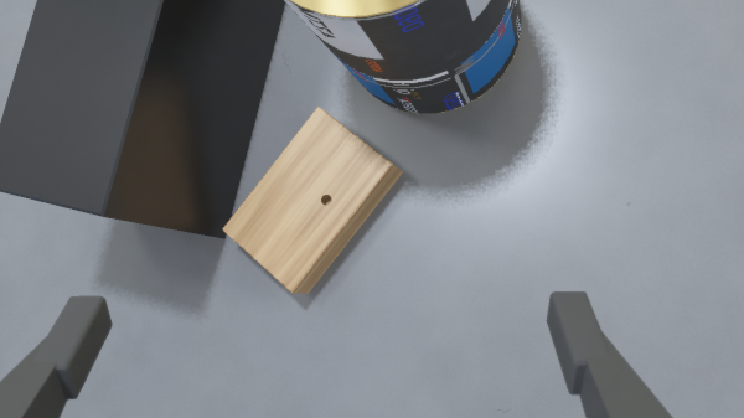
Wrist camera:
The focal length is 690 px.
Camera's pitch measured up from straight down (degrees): 17
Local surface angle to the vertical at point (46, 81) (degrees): 90
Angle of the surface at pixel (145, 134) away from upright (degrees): 0
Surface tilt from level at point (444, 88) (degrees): 90
